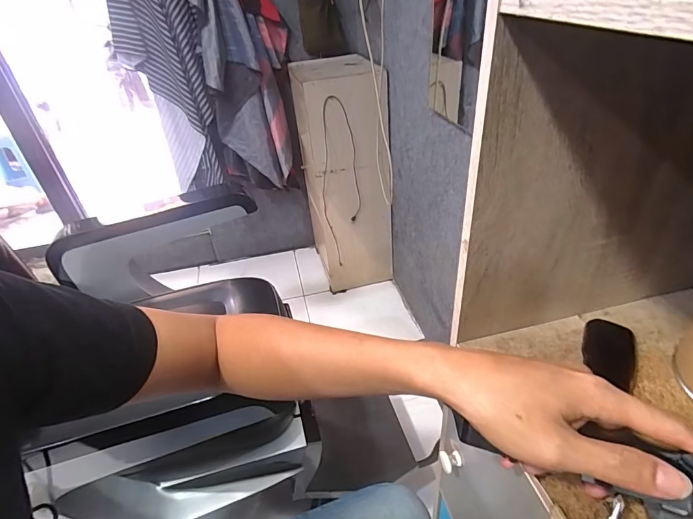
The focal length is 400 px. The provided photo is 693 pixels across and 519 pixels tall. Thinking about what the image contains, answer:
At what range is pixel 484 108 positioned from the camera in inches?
10.57

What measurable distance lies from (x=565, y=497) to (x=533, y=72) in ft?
0.957

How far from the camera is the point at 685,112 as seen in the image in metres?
0.299

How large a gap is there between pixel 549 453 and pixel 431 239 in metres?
1.113

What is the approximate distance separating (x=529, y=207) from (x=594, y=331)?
167 mm

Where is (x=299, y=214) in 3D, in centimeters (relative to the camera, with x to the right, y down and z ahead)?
(-22.9, -21.9, 195.0)

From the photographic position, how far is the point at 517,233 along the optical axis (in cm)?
33.5

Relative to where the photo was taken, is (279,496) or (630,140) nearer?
(630,140)

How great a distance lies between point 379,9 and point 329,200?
68.5cm

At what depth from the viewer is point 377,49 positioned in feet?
4.852

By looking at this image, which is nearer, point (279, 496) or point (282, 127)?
point (279, 496)

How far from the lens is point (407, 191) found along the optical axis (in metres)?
1.386

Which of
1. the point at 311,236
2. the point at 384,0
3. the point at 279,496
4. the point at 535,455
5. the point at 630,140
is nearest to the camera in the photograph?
the point at 535,455

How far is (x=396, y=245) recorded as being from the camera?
1.678 m

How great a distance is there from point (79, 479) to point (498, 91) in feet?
2.049

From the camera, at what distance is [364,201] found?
1.604m

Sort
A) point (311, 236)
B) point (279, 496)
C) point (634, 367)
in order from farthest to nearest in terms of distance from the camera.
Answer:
point (311, 236) > point (279, 496) > point (634, 367)

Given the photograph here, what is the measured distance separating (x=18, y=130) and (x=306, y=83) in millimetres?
1154

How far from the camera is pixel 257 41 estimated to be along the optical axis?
1.448m

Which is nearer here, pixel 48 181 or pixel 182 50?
pixel 182 50

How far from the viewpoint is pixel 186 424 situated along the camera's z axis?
48.8 cm

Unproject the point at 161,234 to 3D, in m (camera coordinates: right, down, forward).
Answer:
(-0.437, -0.059, 0.949)

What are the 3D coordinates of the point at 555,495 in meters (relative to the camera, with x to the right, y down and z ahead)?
(0.149, 0.168, 0.286)
